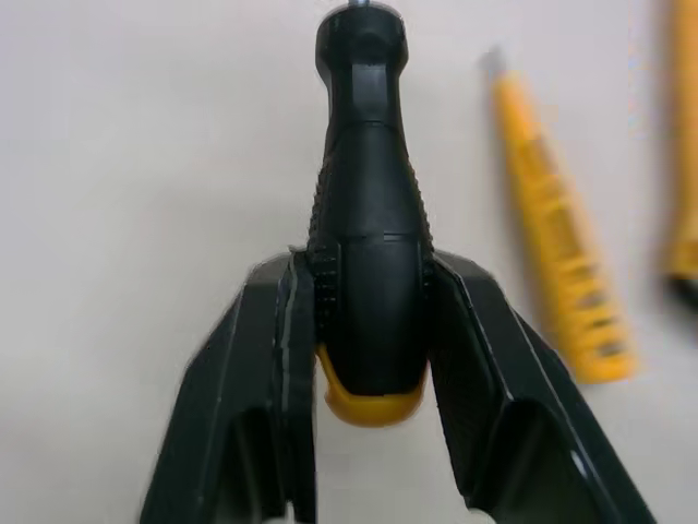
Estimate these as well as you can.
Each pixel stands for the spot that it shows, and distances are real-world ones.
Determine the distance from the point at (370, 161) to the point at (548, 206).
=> Approx. 7.9 cm
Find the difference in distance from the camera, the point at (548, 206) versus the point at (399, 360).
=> Approx. 5.9 cm
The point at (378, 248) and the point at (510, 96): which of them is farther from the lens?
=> The point at (510, 96)
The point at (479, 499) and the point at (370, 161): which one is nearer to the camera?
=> The point at (479, 499)
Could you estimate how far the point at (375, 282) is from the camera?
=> Approx. 8.0 cm
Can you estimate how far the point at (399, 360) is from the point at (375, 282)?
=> Approx. 1.5 cm
